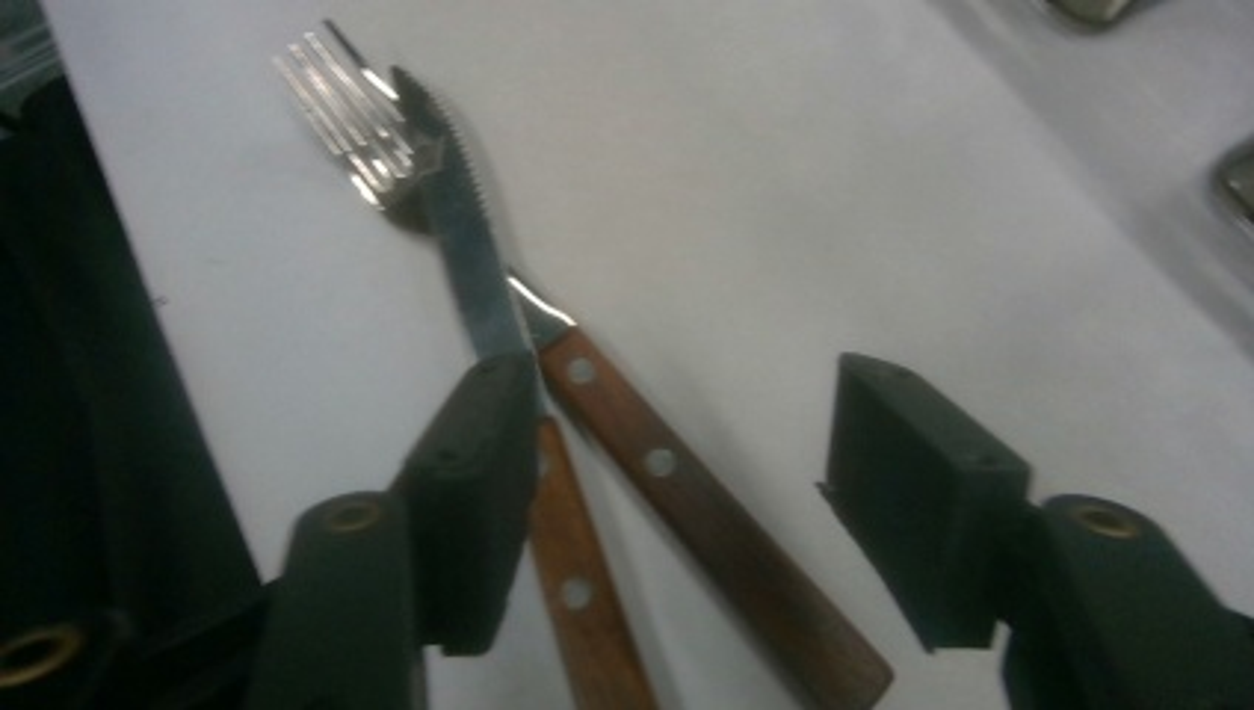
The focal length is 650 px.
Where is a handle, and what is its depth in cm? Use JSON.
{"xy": [811, 643], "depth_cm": 12.6}
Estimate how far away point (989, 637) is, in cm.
7.1
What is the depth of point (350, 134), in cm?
17.9
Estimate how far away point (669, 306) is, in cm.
15.7
